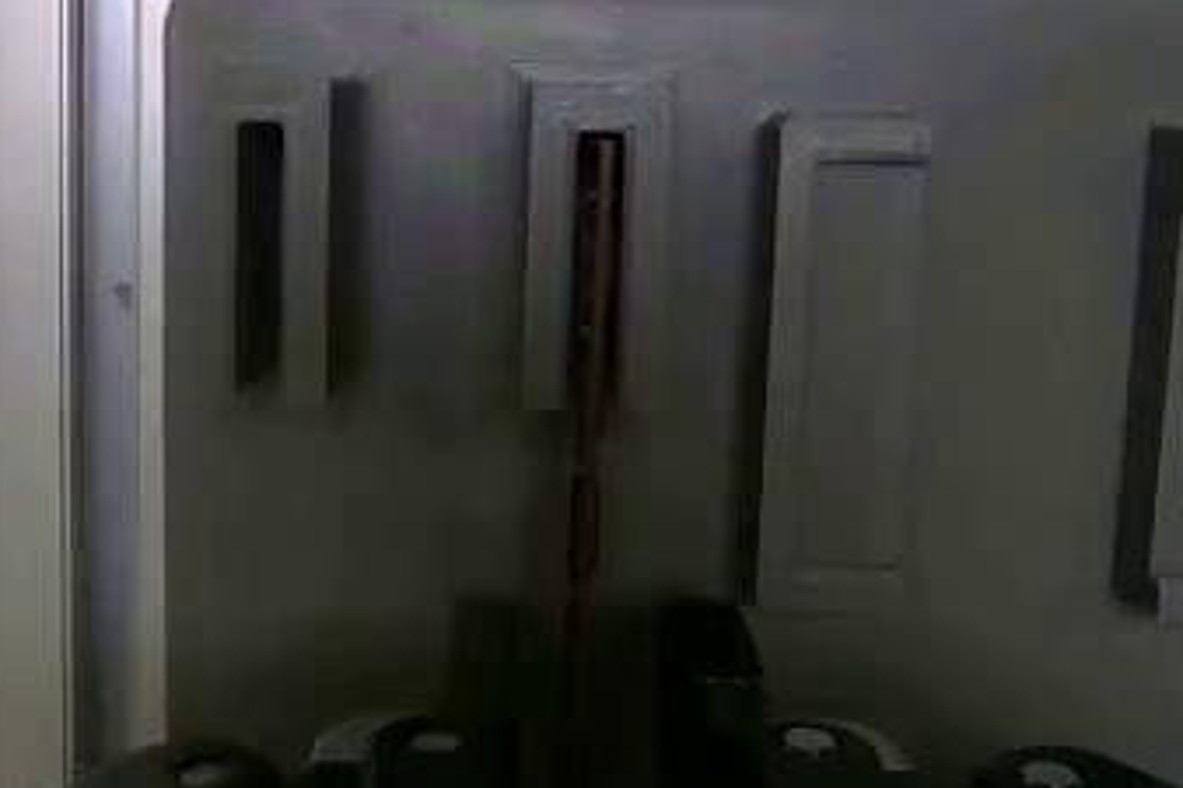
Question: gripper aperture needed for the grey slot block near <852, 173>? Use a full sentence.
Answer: In reality, the grey slot block near <852, 173> is 0.017 m wide.

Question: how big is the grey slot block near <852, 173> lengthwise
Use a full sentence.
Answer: End to end, the grey slot block near <852, 173> spans about 0.057 m.

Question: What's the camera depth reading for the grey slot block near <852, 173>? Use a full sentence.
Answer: The camera sees the grey slot block near <852, 173> at a depth of 0.158 m.

